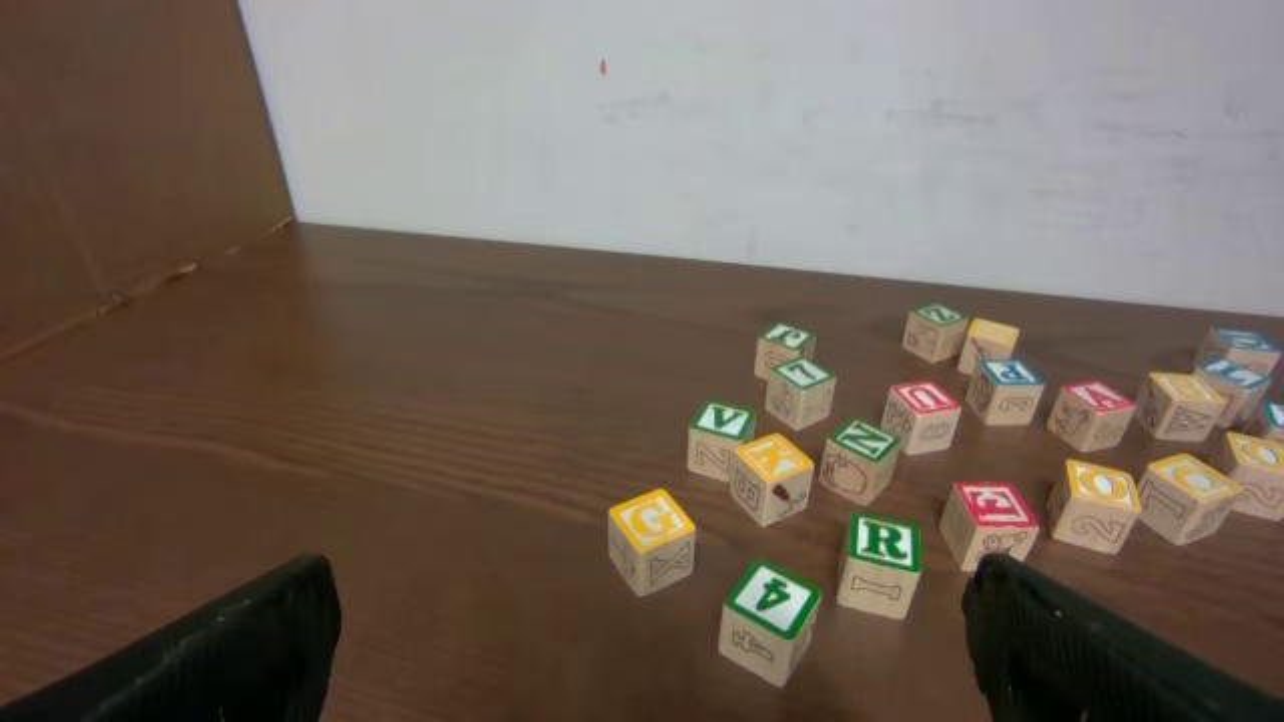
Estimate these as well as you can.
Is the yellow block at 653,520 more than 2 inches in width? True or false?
False.
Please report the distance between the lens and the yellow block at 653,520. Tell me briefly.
11.5 inches from the camera.
